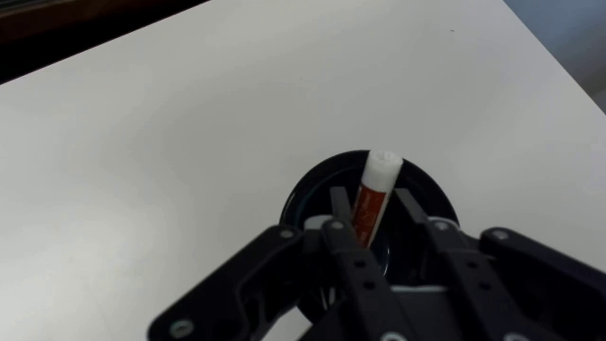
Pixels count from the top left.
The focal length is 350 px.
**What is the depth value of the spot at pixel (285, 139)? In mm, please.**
The spot at pixel (285, 139) sits about 294 mm away.

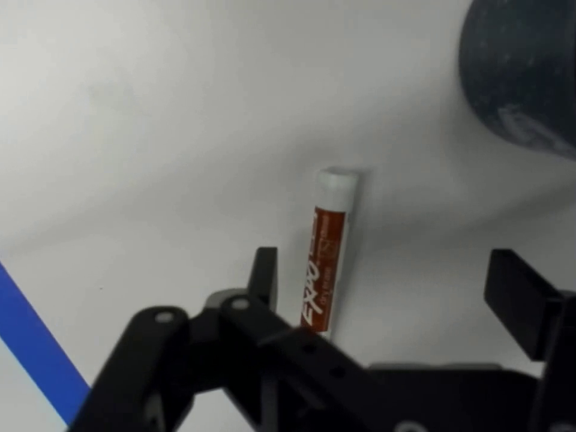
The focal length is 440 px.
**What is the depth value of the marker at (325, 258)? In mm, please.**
The marker at (325, 258) sits about 209 mm away.

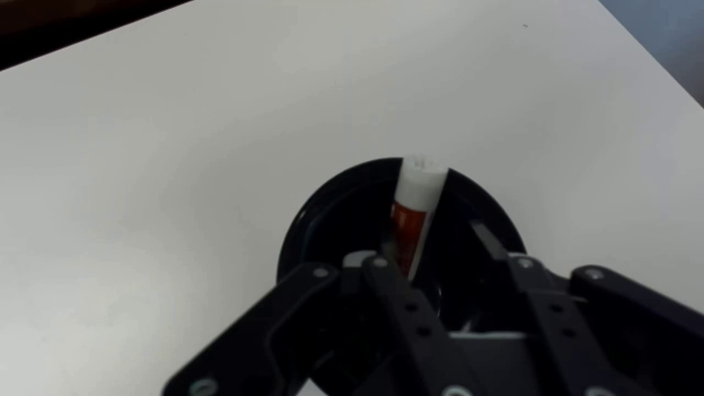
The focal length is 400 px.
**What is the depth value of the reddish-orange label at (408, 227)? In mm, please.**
The reddish-orange label at (408, 227) sits about 170 mm away.

